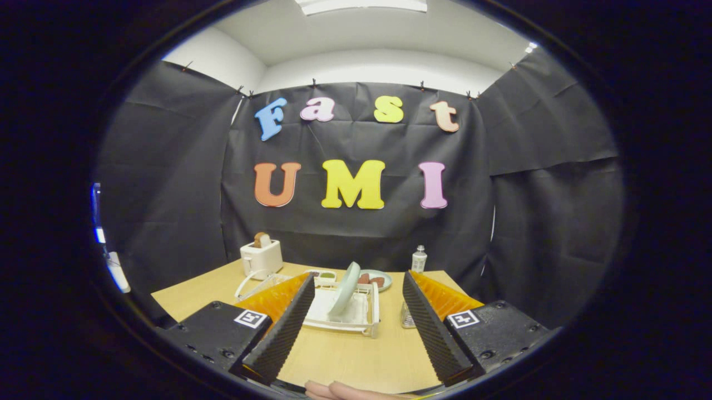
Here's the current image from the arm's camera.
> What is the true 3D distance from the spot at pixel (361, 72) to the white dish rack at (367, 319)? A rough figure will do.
Roughly 160 centimetres.
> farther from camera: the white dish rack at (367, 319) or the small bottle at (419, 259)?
It's the small bottle.
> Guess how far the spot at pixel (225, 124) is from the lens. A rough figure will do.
I'd estimate 83 centimetres.
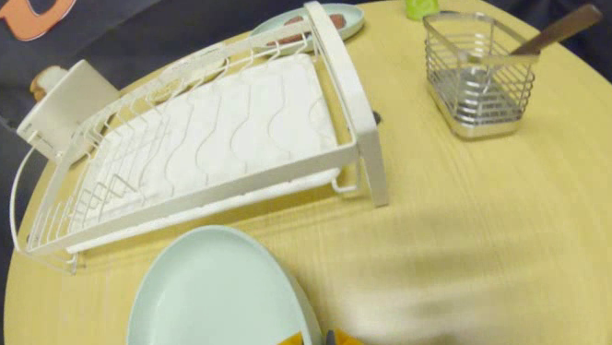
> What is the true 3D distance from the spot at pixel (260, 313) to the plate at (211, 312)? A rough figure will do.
Roughly 5 centimetres.
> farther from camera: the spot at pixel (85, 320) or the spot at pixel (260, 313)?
It's the spot at pixel (85, 320).
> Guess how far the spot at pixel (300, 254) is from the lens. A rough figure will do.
I'd estimate 21 centimetres.
